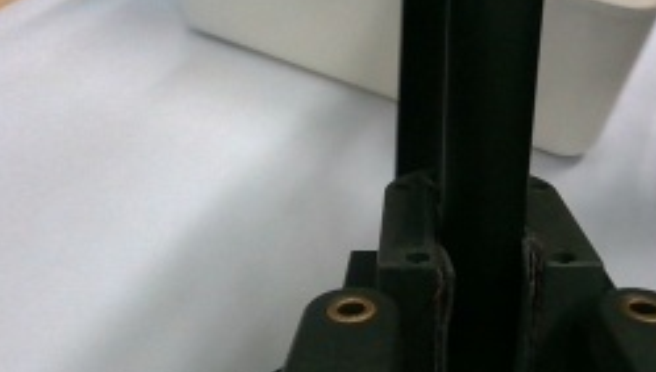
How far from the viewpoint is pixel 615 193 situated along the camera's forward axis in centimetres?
27.8

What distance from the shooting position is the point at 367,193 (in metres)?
0.28

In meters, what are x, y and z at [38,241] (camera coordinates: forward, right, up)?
(0.267, -0.124, -0.024)

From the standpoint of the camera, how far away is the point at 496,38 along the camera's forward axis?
0.07m

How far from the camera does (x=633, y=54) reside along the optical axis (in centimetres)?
24.2

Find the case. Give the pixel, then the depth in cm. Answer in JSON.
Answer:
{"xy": [486, 83], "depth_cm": 7.7}

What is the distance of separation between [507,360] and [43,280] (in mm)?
225

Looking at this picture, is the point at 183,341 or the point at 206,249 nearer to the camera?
the point at 183,341

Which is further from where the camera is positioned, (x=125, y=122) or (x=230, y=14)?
(x=230, y=14)

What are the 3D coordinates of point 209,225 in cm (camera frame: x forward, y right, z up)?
(27.1, -5.3, -1.8)

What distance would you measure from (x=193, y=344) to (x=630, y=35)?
0.729 ft

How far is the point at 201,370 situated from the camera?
0.22 meters

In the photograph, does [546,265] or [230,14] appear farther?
[230,14]

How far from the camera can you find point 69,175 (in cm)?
29.5

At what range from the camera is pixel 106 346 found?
231mm

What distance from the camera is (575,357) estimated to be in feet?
0.24

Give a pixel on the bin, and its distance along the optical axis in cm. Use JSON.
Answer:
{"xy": [288, 3], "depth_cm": 31.6}

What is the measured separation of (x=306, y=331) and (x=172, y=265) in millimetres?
196
